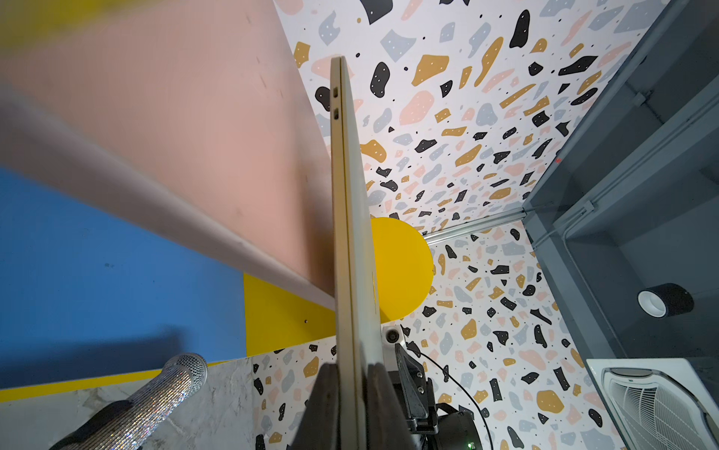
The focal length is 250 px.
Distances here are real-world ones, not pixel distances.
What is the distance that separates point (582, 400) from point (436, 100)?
818 mm

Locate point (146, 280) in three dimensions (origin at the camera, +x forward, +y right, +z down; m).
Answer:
(0.321, -0.265, 0.055)

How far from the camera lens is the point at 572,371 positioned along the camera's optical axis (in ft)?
2.27

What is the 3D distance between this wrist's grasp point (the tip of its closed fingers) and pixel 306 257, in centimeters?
4.6

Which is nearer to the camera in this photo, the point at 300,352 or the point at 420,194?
the point at 420,194

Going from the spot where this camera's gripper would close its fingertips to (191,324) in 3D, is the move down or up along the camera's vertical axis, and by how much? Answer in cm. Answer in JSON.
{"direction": "down", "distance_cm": 7.4}

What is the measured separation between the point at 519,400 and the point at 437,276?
1.208 feet

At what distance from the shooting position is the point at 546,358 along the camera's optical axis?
2.328 ft

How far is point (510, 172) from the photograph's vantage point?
2.061 ft

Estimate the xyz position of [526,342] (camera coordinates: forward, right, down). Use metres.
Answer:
(0.728, 0.497, 0.294)

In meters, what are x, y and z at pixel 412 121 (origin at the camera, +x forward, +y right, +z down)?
(0.429, 0.099, -0.179)

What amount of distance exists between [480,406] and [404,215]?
53.3 cm

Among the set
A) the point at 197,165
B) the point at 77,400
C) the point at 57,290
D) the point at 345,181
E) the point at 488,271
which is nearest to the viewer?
the point at 197,165

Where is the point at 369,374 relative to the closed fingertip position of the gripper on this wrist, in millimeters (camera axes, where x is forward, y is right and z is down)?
(-9, 5, -6)

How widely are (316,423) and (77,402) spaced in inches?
18.85

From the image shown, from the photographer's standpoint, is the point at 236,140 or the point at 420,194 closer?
the point at 236,140

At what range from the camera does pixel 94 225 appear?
0.901ft

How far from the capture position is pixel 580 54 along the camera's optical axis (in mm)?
389

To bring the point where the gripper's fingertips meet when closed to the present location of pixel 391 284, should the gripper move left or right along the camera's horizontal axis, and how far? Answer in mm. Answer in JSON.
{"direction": "right", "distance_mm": 69}

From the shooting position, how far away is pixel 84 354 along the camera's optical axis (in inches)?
9.51

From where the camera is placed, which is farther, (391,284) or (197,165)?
(391,284)

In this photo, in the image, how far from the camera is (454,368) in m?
0.73

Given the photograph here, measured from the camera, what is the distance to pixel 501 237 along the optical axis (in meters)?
0.82

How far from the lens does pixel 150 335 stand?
310mm

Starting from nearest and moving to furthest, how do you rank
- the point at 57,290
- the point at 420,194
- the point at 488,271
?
1. the point at 57,290
2. the point at 420,194
3. the point at 488,271

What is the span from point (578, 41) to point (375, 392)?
53.6 cm

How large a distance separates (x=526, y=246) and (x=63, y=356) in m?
0.99
